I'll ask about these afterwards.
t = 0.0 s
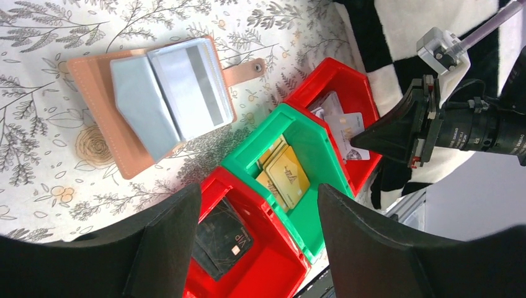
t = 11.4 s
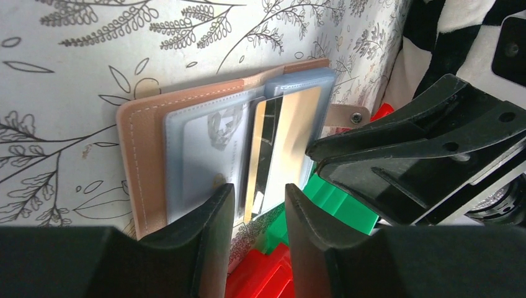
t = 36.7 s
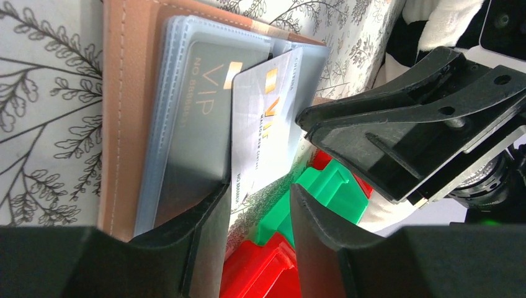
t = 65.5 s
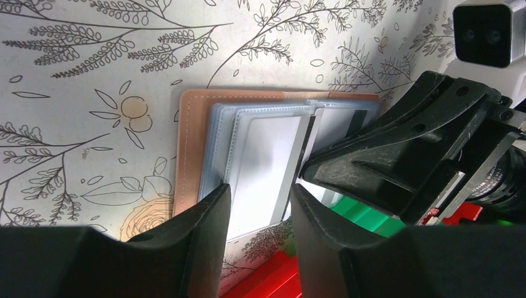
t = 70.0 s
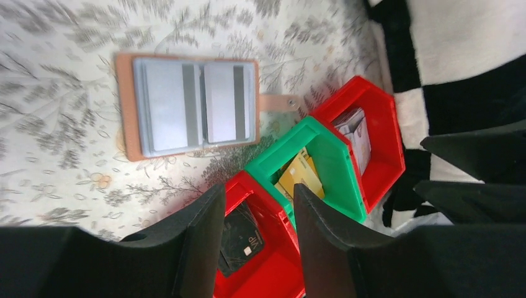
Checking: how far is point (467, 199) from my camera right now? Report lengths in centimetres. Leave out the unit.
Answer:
21.7
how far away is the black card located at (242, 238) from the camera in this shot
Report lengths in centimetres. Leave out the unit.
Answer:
34.5
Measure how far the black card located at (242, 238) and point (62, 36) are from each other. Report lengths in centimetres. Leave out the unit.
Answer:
28.1
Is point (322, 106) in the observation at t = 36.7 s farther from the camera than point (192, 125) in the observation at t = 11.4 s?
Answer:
yes
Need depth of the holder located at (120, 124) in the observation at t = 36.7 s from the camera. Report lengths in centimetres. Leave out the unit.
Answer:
7.9
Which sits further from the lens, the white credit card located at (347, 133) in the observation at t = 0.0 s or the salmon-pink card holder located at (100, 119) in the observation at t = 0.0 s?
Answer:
white credit card
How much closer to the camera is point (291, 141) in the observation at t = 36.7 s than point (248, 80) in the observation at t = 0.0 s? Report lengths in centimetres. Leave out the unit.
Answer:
16.4
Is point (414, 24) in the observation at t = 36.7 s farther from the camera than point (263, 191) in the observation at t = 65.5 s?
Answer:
yes
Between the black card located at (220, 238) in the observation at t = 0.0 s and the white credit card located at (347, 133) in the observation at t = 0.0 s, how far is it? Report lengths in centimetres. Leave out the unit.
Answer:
23.3
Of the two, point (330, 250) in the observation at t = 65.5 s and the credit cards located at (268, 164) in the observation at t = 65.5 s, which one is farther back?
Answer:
credit cards located at (268, 164) in the observation at t = 65.5 s
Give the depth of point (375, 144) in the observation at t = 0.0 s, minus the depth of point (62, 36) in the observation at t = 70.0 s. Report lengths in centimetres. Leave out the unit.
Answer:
15.7
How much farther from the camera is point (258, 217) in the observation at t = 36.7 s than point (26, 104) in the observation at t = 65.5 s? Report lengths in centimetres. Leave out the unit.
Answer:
15.9
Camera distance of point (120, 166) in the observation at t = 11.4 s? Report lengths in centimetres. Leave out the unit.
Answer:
9.8
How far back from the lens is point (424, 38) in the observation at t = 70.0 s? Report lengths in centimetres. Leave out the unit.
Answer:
37.5
